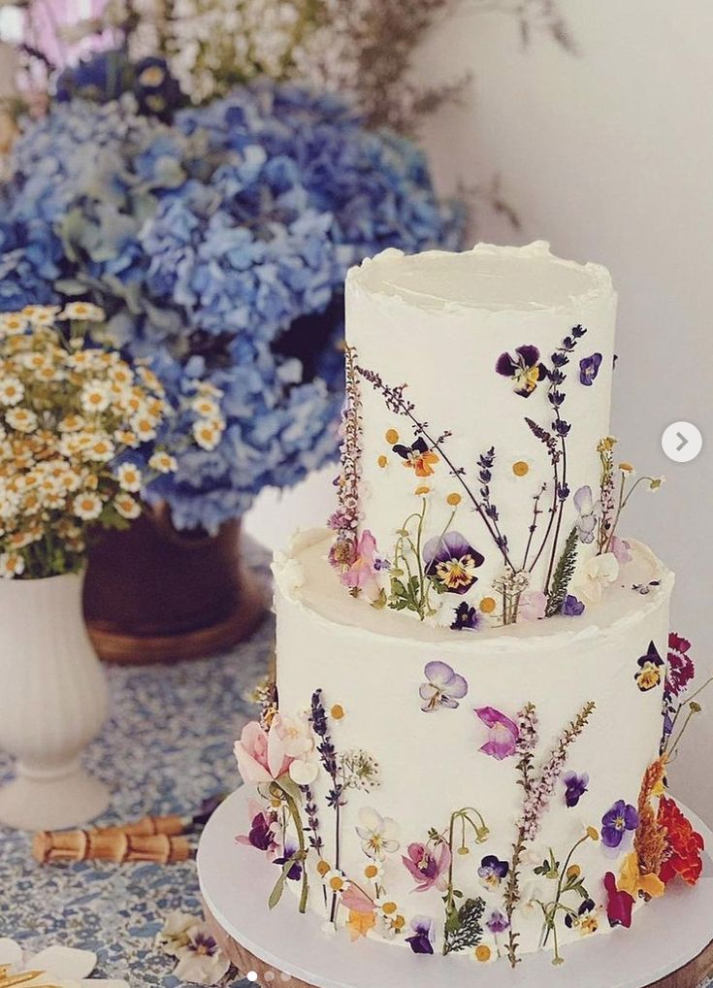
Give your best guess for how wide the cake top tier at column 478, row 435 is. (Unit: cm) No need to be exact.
13

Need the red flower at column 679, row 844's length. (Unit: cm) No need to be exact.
5

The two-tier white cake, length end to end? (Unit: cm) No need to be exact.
34

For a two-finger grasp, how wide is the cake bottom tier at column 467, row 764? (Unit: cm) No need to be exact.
20

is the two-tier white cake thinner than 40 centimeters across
Yes

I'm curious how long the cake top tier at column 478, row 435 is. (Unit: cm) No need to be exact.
18

